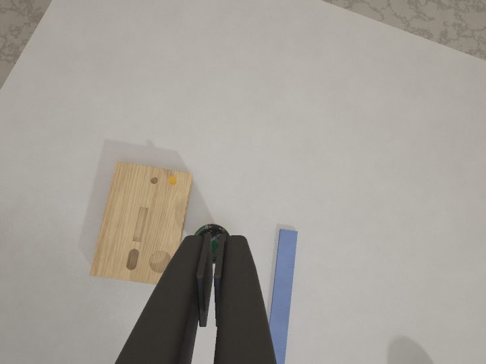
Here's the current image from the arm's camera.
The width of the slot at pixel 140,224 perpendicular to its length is 12 millimetres.
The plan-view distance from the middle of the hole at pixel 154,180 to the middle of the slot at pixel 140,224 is 65 millimetres.
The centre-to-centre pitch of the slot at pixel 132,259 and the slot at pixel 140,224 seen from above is 48 millimetres.
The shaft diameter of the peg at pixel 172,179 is 9 millimetres.
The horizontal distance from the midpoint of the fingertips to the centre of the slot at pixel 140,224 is 109 millimetres.
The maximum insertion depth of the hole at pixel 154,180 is 8 millimetres.
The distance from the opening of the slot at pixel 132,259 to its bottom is 17 millimetres.
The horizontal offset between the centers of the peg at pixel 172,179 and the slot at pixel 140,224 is 74 millimetres.
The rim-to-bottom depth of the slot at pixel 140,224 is 5 millimetres.
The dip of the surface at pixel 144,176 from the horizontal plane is 0 deg.
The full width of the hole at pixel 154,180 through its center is 10 millimetres.
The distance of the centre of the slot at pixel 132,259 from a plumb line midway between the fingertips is 106 millimetres.
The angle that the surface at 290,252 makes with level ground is 0 deg.
